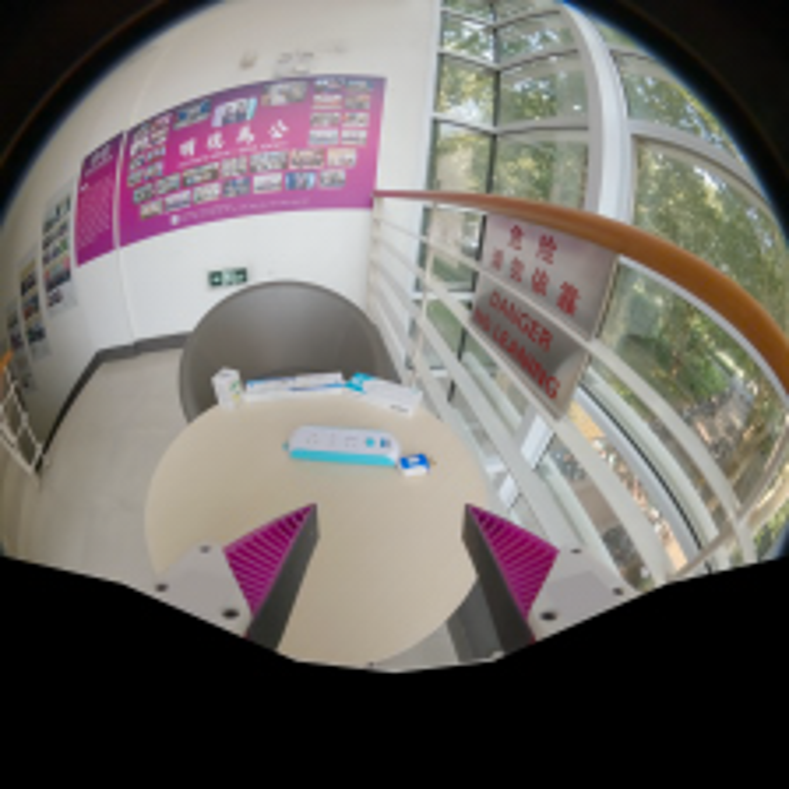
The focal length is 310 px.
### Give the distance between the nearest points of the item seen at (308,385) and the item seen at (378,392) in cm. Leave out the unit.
1.0

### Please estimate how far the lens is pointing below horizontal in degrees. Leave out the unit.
37

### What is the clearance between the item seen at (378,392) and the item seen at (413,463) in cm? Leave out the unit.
12.6

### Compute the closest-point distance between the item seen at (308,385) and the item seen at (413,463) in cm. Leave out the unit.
22.4

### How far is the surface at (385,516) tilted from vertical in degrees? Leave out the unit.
90

